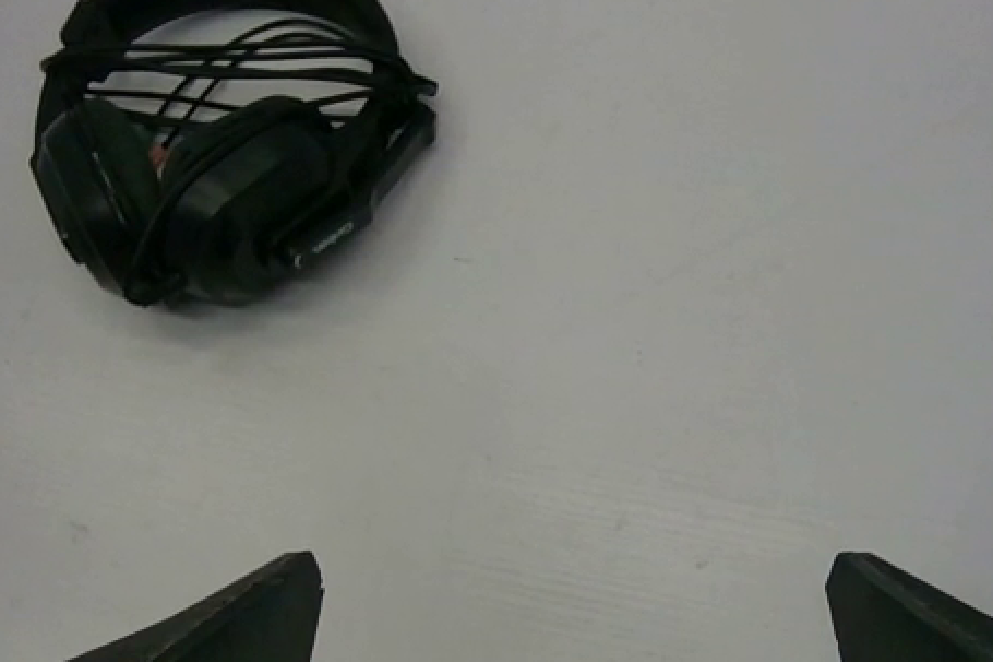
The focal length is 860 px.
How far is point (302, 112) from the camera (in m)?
0.36
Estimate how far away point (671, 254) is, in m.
0.41
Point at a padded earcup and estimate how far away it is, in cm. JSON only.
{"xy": [123, 147], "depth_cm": 34.5}
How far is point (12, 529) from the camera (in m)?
0.36
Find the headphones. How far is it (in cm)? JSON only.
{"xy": [182, 195], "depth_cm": 33.4}
